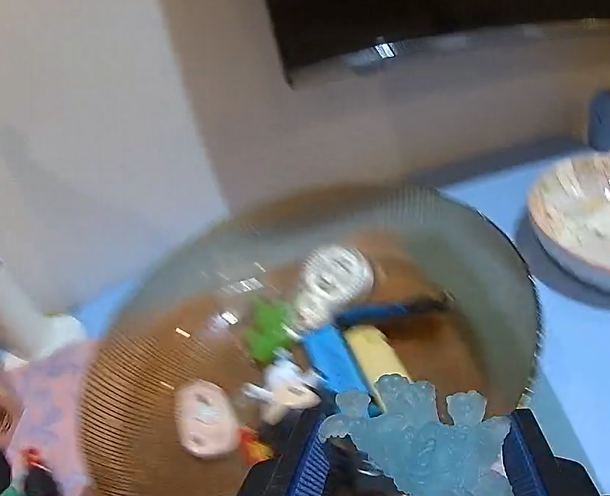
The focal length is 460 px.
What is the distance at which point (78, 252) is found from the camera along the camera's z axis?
1.529 feet

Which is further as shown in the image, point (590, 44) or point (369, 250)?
point (590, 44)

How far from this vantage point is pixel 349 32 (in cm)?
30.4

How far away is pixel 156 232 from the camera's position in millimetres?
475

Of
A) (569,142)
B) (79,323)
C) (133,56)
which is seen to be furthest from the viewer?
(569,142)

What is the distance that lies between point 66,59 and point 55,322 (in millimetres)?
264

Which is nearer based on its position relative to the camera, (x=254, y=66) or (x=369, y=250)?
(x=369, y=250)

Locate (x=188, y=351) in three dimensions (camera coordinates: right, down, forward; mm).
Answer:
(-87, 72, 318)

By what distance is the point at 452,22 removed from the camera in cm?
30.7

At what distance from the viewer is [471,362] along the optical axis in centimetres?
25.4

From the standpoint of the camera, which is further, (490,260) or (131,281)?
(131,281)

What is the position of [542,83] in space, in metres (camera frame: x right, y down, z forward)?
(0.260, -0.200, 0.449)

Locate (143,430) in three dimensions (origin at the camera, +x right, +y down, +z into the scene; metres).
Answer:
(-0.107, 0.108, 0.258)

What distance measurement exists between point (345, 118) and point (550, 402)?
0.330 metres

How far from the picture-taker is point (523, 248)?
0.343 m

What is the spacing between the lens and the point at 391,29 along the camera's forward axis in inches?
12.07

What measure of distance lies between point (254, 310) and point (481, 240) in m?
0.170

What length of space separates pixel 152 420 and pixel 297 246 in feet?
0.542

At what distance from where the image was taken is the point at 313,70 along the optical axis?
1.041 ft

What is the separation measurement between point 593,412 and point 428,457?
0.576 feet

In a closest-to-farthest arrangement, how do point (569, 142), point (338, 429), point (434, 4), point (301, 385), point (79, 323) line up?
point (338, 429) < point (301, 385) < point (434, 4) < point (79, 323) < point (569, 142)

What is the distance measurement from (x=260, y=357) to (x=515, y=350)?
6.70 inches

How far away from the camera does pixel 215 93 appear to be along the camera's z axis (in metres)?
0.413
